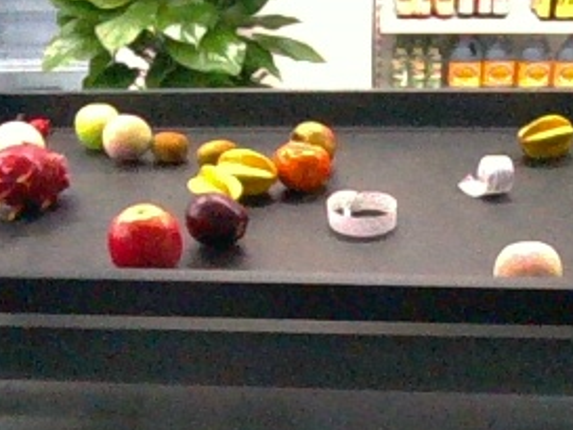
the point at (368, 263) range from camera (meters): 1.099
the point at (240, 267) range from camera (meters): 1.111
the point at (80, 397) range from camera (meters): 0.855
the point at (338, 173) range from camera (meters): 1.423
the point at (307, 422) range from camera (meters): 0.798
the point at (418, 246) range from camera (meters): 1.139
